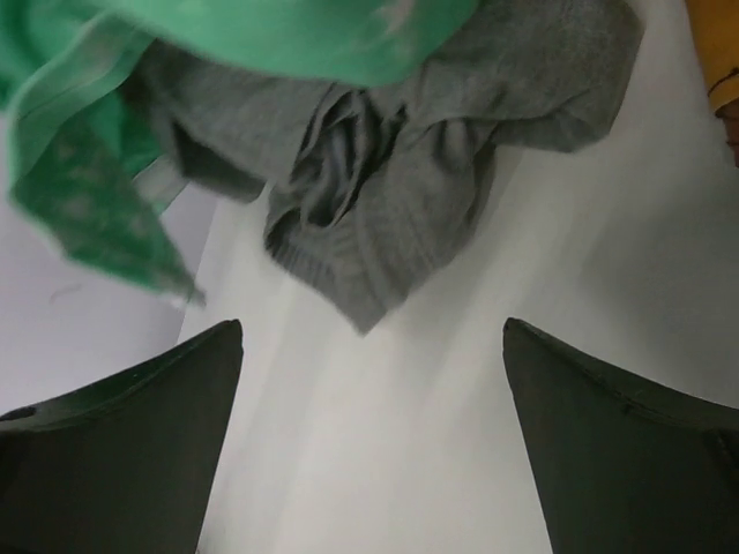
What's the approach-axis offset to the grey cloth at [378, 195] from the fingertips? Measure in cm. About 10.0 cm.
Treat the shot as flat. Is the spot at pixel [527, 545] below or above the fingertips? Below.
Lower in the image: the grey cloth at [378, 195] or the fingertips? The fingertips.
